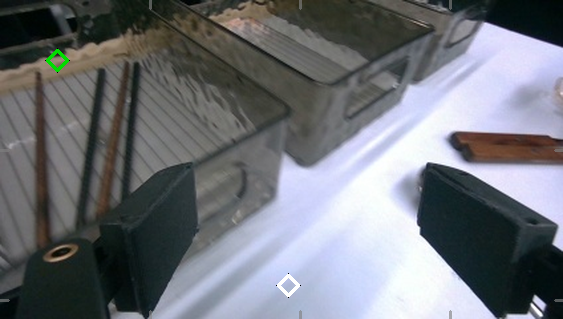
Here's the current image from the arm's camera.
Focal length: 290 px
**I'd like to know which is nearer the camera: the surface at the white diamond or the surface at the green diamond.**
the surface at the white diamond

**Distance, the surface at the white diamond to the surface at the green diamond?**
301 mm

